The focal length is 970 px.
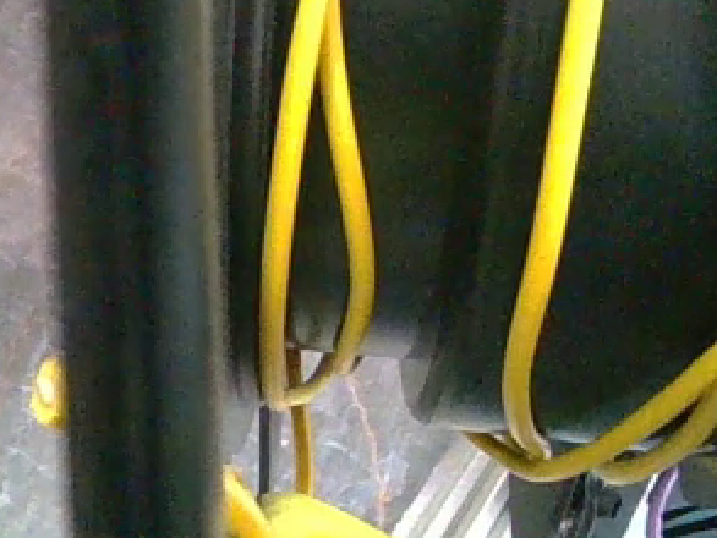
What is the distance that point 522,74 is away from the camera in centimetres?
9.9

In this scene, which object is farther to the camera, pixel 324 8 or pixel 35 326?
pixel 35 326

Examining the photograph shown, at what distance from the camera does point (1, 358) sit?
431 millimetres

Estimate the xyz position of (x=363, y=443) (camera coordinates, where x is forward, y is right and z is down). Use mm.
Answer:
(528, 1, 93)

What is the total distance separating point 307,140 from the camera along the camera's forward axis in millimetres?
101

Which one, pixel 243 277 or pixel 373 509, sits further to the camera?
pixel 373 509

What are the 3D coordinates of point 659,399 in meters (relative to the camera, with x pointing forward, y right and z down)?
(0.110, 0.032, 0.014)

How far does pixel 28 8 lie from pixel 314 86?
17.50 inches

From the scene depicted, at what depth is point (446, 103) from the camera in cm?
10.1

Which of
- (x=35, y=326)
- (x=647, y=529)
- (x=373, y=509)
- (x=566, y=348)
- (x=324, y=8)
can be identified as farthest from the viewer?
(x=647, y=529)

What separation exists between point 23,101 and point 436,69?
0.42m

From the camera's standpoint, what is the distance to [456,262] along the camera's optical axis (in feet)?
0.35

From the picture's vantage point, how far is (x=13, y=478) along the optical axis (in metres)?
0.42

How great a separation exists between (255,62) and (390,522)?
17.94 inches

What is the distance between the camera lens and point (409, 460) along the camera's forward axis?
0.54 meters

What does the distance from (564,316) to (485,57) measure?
0.102 ft

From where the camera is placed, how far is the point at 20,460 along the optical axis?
1.391 feet

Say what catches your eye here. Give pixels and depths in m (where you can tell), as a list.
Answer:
- black spoke (123, 101): 0.040 m
- cables (576, 101)
